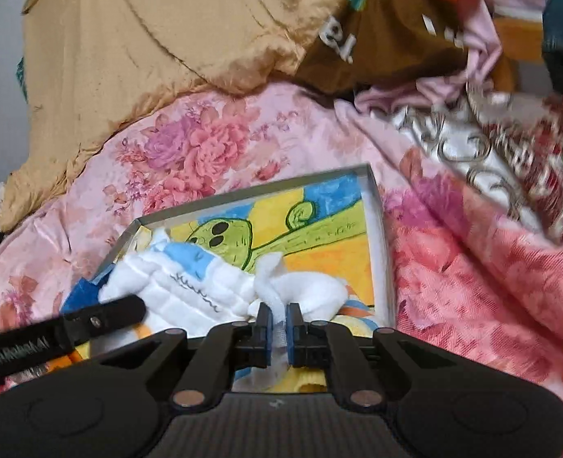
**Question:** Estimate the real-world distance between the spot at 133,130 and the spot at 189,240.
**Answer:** ~41 centimetres

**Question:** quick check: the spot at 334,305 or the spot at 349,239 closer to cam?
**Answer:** The spot at 334,305

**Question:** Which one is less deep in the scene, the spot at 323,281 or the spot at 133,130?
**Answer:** The spot at 323,281

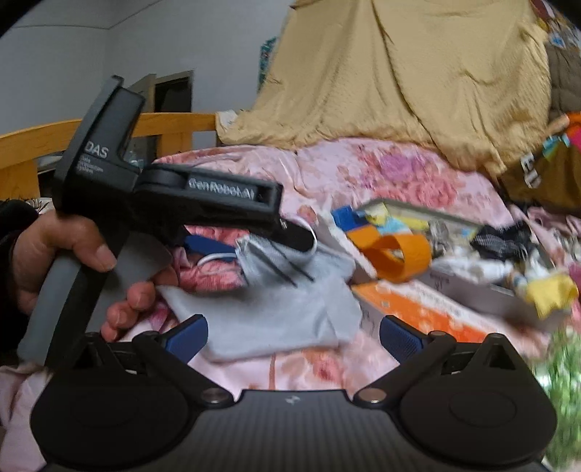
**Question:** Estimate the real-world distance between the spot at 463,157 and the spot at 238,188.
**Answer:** ~72 centimetres

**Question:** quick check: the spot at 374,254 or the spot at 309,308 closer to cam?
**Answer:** The spot at 309,308

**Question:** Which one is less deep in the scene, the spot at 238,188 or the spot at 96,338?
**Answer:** The spot at 96,338

